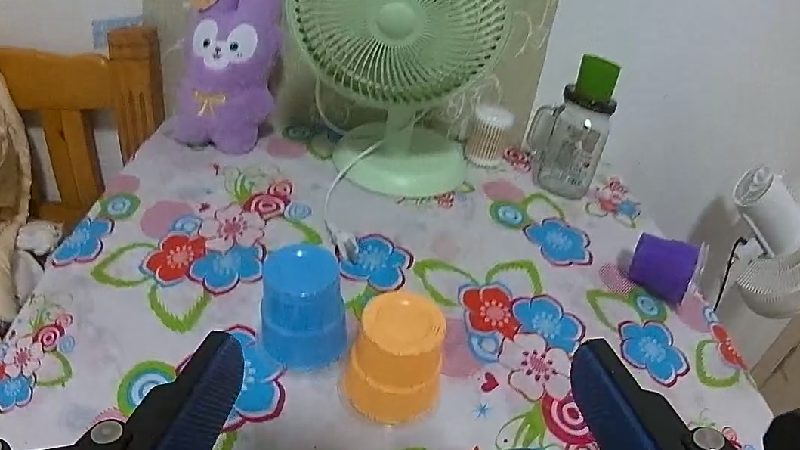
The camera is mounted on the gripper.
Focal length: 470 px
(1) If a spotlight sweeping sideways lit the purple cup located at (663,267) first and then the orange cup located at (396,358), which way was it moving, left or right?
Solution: Left.
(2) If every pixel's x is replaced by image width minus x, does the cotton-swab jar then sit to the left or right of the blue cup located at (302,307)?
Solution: Left.
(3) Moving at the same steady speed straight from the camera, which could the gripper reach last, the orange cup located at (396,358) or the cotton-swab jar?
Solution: The cotton-swab jar.
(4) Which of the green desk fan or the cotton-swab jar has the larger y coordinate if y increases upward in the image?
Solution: The green desk fan.
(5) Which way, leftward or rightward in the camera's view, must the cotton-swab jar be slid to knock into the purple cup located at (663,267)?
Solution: Rightward.
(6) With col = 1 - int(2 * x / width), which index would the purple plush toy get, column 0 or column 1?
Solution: Column 1.
